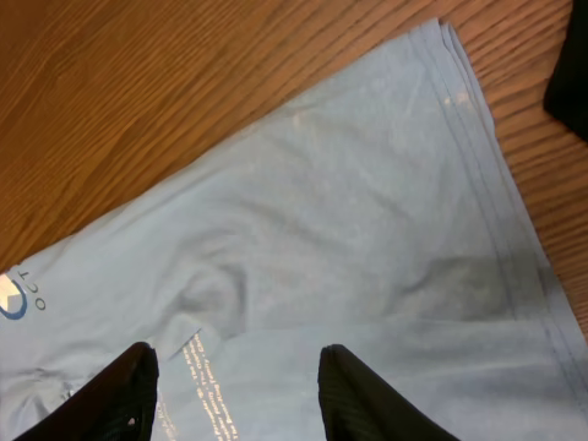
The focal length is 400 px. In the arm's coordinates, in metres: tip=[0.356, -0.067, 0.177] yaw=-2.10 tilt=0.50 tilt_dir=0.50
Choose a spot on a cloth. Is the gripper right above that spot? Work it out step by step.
Cloth: pixel (339, 233)
Spot straight below the gripper: (357, 227)
Gap right in the image ≈ -0.011 m
Gap up in the image ≈ -0.005 m
Image right, in the arm's axes = (cos(yaw), sin(yaw)) = (cos(-2.10), sin(-2.10)) = (-0.505, -0.863)
Image up, in the arm's axes = (-sin(yaw), cos(yaw)) = (0.863, -0.505)
Move = gap right · image right + gap up · image up = -0.011 · (-0.505, -0.863) + (-0.005) · (0.863, -0.505) = (0.001, 0.012) m
Goal = tip + move = (0.356, -0.067) + (0.001, 0.012) = (0.357, -0.055) m
Distance to move = √(0.001² + 0.012²) = 0.012 m
Lined up (within 0.02 m)? 0.012 < 0.02, so yes
